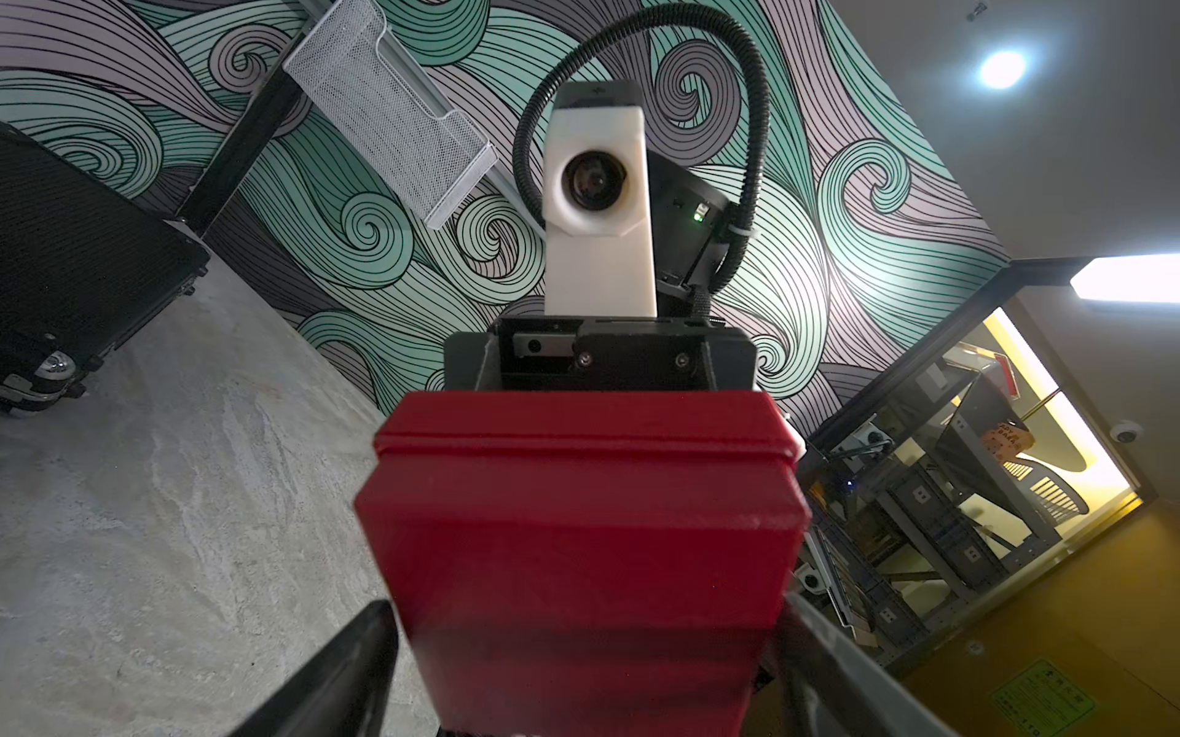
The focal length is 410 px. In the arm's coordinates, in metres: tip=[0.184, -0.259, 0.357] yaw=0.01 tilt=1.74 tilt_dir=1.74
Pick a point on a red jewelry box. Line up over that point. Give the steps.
Red jewelry box: at (580, 543)
Going straight down, the gripper lands at: (582, 610)
Error right in the picture ≈ -0.015 m
Error up in the picture ≈ -0.008 m (measured in the arm's xy plane; from this camera angle, the point appears above the landing spot)
Picture right, in the arm's axes = (cos(yaw), sin(yaw)) = (cos(0.01), sin(0.01)) = (1.000, 0.010)
Picture up, in the arm's axes = (-sin(yaw), cos(yaw)) = (-0.010, 1.000)
Move = error right × picture right + error up × picture up = -0.015 × (1.000, 0.010) + (-0.008) × (-0.010, 1.000) = (-0.015, -0.008) m
Target = tip + move = (0.184, -0.259) + (-0.015, -0.008) = (0.169, -0.267) m
Length of the move = √((-0.015)² + (-0.008)²) = 0.017 m
Lined up already (within 0.02 m)? 0.017 < 0.02, so yes
